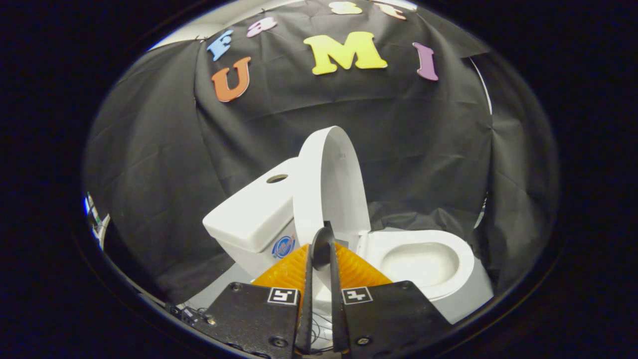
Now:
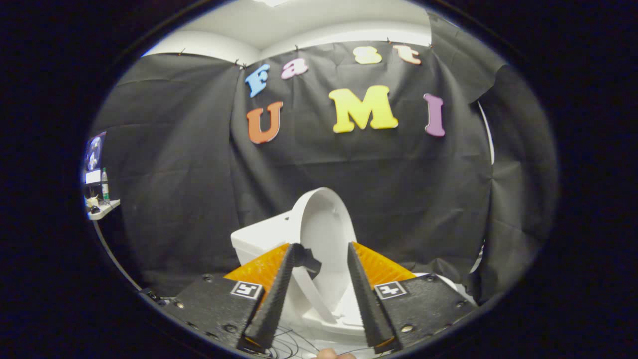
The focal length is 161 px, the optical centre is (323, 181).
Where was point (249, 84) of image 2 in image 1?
[211, 51]
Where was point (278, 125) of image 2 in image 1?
[248, 78]
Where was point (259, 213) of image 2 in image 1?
[243, 175]
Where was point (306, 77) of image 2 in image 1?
[275, 30]
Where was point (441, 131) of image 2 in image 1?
[435, 77]
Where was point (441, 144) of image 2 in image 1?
[435, 88]
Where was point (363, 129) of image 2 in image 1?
[347, 69]
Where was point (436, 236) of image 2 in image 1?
[436, 184]
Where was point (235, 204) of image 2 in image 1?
[215, 173]
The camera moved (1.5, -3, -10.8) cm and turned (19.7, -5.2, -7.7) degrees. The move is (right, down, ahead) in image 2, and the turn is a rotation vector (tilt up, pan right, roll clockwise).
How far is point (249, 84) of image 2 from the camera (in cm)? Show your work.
Same point in image 1: (211, 51)
Lens distortion: too large to triangulate
Depth by eye ≈ 102.3 cm
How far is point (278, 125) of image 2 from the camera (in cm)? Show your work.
Same point in image 1: (248, 78)
Lens distortion: too large to triangulate
Depth by eye ≈ 100.2 cm
